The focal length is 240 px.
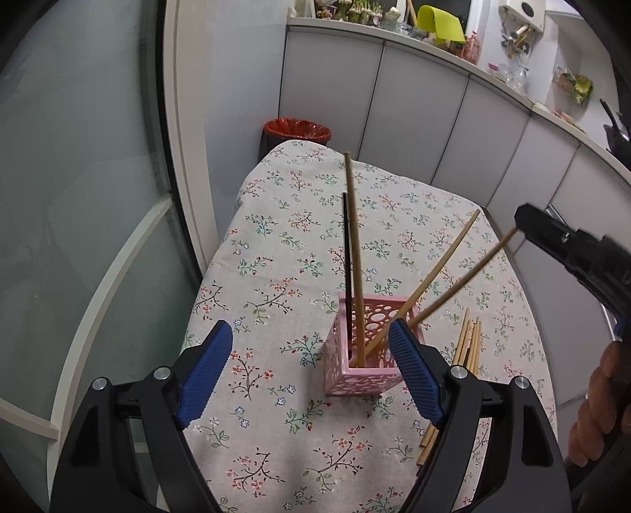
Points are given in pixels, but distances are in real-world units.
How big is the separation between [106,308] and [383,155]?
1157mm

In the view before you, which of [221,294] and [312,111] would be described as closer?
[221,294]

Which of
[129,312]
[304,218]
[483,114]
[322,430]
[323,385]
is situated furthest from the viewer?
[483,114]

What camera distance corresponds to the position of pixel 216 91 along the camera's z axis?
43.2 centimetres

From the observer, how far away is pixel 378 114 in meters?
0.89

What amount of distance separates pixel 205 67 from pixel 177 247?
0.731 ft

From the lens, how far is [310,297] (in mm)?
325

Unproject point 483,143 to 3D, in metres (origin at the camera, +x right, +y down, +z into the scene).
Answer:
(0.835, -0.567, 0.856)

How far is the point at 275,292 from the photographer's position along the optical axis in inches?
12.65

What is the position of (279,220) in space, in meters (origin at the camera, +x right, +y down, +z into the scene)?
(-0.054, -0.069, 0.412)

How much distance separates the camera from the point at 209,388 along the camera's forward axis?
0.08 meters

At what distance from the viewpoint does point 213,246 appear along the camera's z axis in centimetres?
36.6

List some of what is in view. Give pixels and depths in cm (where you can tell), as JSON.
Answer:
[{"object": "red-lined bin", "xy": [298, 132]}, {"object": "flowered tablecloth", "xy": [276, 253], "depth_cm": 36.5}, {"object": "pink perforated holder", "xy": [365, 347], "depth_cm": 21.4}]

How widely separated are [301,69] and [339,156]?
59.8 cm

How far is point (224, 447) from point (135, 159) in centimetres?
29.0

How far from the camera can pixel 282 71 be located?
0.80 m

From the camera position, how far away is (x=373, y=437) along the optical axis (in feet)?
0.68

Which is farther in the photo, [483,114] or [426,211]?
[483,114]
